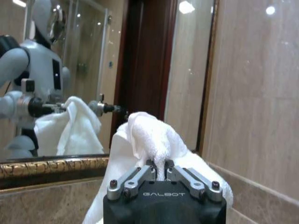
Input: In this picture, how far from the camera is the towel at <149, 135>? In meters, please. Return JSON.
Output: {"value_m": 0.229}
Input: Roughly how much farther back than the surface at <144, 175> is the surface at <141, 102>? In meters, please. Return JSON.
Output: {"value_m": 1.334}
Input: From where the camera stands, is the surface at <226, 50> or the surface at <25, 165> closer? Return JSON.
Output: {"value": "surface at <25, 165>"}
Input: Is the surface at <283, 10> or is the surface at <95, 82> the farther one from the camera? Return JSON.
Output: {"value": "surface at <95, 82>"}
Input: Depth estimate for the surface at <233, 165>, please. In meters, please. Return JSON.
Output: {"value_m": 0.737}
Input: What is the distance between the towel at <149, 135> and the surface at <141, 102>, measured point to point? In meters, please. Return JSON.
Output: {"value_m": 1.276}
